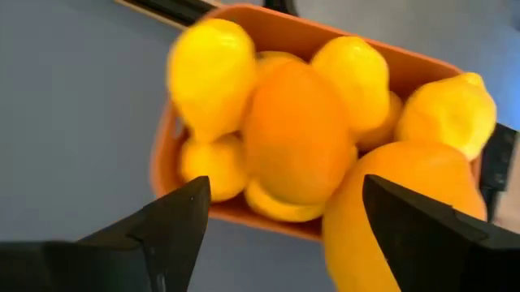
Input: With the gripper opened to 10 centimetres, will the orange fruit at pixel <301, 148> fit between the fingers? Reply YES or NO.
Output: YES.
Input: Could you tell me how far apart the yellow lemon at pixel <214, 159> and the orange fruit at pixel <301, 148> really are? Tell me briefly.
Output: About 5.9 centimetres, straight-line.
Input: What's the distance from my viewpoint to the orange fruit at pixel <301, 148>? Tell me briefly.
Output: Approximately 13.6 centimetres.
